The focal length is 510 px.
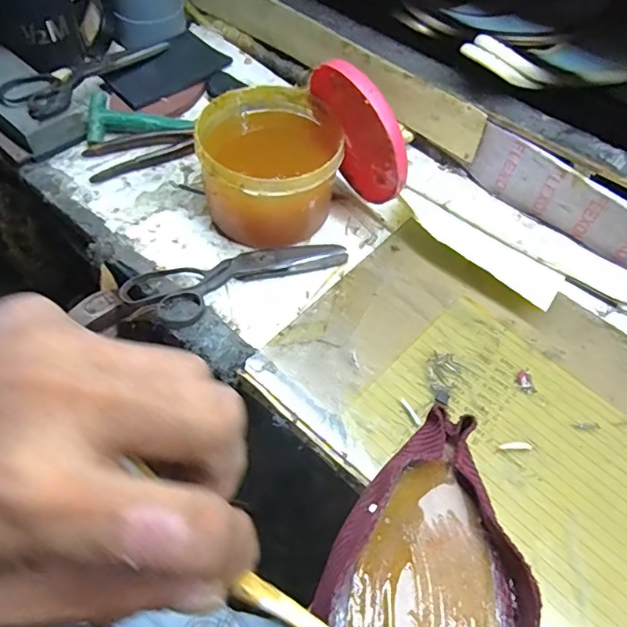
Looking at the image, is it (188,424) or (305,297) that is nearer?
(188,424)

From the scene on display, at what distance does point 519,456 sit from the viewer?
350 mm

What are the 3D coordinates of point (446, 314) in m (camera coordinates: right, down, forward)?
(0.108, 0.001, 0.412)

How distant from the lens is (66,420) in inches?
5.04

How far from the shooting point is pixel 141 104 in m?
0.531

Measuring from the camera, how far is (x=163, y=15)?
0.585 meters

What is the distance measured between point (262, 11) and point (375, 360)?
1.374 ft

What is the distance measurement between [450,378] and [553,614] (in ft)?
0.511

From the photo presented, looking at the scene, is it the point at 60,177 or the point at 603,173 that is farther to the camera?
the point at 60,177

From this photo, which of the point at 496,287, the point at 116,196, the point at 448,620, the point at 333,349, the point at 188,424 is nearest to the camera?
the point at 188,424

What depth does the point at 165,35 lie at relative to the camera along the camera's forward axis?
0.597 metres

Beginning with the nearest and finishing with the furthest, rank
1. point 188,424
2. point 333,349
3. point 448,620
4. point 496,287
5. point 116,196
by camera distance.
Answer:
point 188,424 < point 448,620 < point 333,349 < point 496,287 < point 116,196

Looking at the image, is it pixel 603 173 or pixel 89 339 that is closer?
pixel 89 339

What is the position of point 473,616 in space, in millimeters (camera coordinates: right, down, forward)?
(67, 127, 213)

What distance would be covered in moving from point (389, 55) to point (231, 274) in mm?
278

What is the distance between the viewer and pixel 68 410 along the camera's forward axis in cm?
12.8

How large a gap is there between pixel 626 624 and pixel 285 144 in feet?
1.440

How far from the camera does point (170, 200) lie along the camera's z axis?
1.553ft

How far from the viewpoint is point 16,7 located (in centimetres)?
49.2

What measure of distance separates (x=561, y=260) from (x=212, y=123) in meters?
0.326

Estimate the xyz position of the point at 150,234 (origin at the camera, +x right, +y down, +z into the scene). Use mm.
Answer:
(-143, -70, 448)

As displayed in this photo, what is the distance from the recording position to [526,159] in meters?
0.448

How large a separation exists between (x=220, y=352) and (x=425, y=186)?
25.9cm
